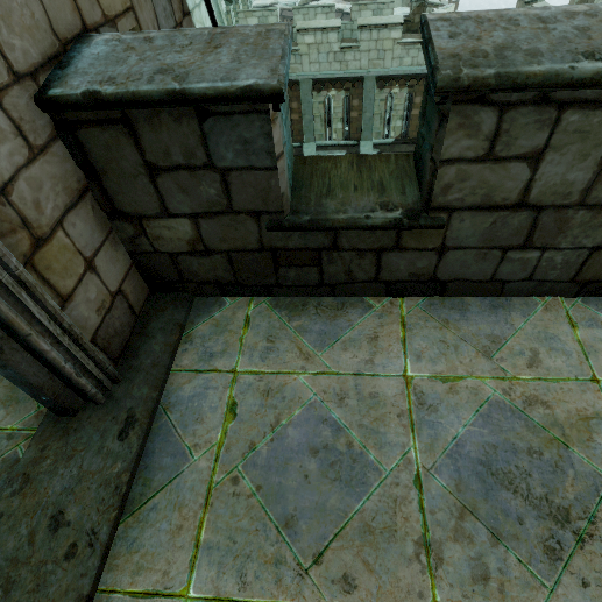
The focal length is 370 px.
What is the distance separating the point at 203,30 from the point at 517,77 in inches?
67.5

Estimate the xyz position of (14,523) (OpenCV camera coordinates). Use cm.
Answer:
(-154, 119, 211)

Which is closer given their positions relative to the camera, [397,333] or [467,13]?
[467,13]

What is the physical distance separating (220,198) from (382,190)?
1.07 m

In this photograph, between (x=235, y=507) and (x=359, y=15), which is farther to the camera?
(x=359, y=15)

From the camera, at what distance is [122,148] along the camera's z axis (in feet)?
6.92

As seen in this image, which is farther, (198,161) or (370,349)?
(370,349)

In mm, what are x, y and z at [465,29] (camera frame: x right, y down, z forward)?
(864, -1430, 1863)

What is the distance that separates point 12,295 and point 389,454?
7.03ft

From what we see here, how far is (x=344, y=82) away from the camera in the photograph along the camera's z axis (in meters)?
18.1

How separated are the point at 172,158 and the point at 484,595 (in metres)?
2.73

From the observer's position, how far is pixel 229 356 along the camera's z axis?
107 inches

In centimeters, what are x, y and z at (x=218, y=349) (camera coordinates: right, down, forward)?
(-60, 35, 277)

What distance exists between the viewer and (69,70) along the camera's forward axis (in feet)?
6.53

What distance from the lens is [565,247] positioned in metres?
2.44

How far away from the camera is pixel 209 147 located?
2.06 m

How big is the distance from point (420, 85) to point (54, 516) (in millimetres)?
21282

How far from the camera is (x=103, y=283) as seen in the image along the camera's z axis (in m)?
2.49

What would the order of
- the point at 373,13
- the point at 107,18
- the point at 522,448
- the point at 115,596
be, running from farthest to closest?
1. the point at 373,13
2. the point at 107,18
3. the point at 522,448
4. the point at 115,596

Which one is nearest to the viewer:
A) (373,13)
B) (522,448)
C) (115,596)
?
(115,596)

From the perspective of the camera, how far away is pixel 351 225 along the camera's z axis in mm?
2373

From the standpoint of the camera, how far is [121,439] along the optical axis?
2350 millimetres

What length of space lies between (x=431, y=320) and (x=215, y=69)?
2150 mm
